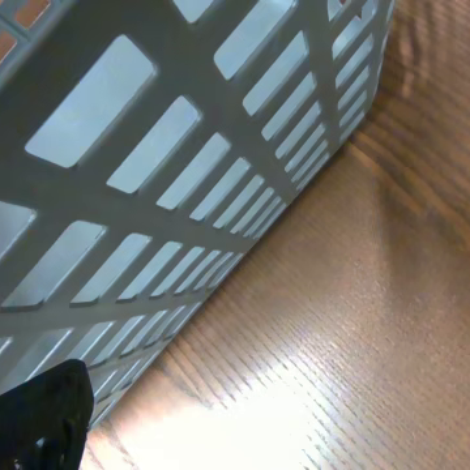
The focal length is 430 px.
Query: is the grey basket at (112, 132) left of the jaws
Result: Yes.
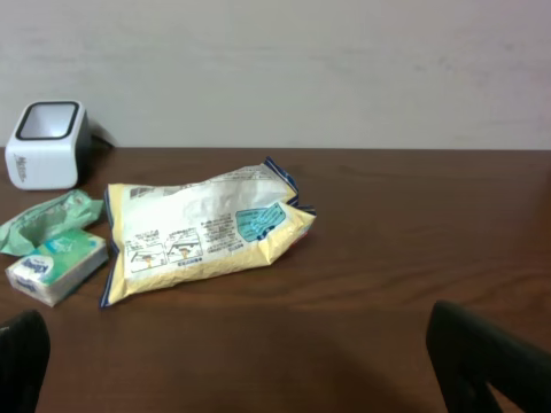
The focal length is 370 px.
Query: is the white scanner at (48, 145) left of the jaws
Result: Yes.
